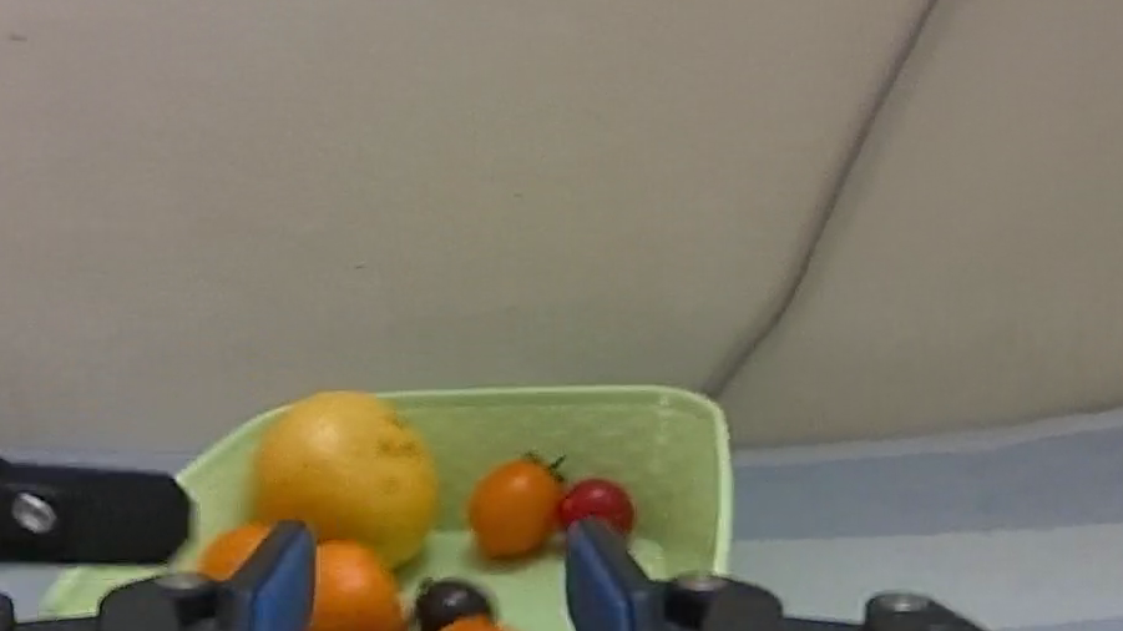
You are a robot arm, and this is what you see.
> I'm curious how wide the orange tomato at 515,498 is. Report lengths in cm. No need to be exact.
Just about 3 cm.
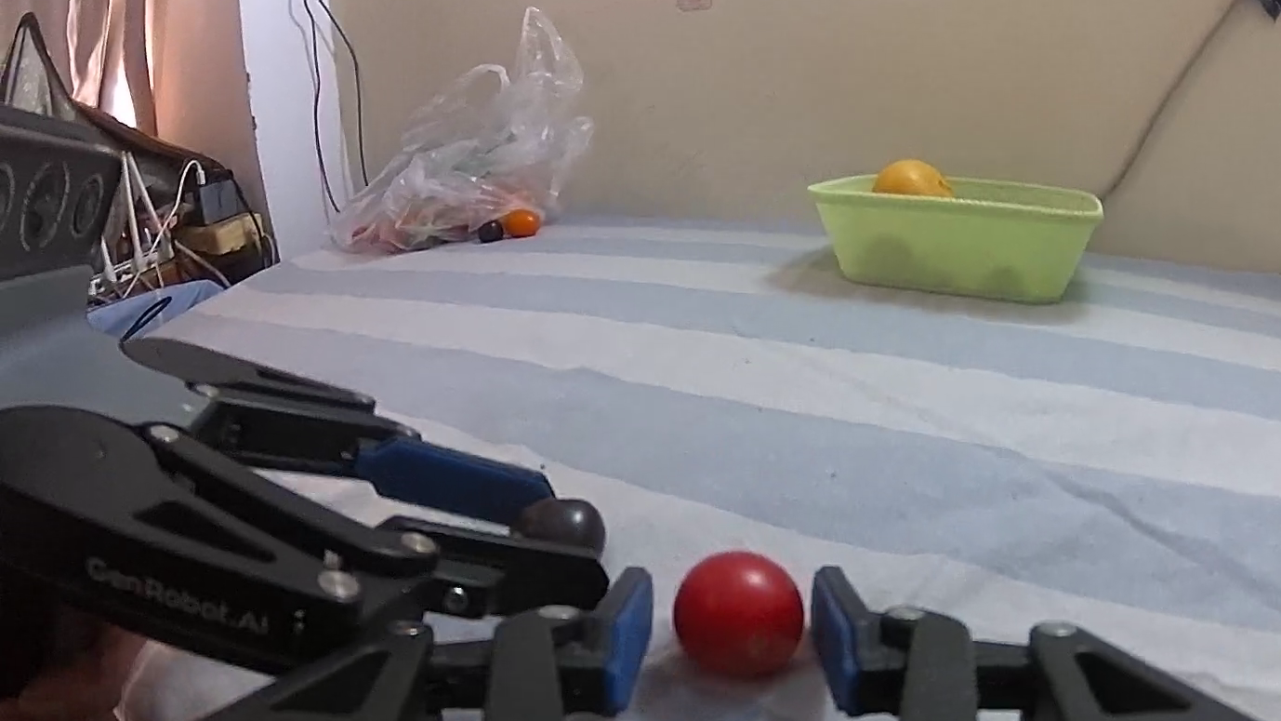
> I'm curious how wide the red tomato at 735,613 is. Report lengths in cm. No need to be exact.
Just about 3 cm.
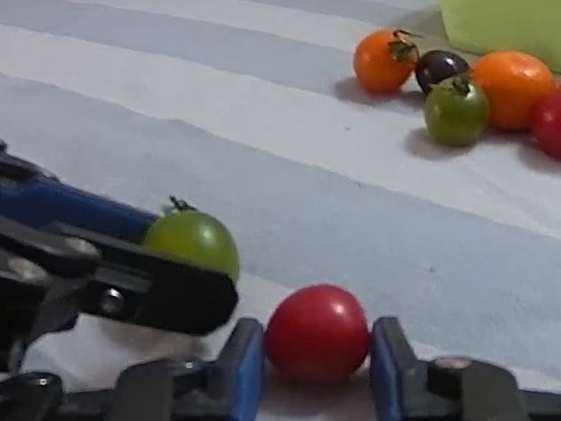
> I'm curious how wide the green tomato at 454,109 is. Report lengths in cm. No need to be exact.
Just about 3 cm.
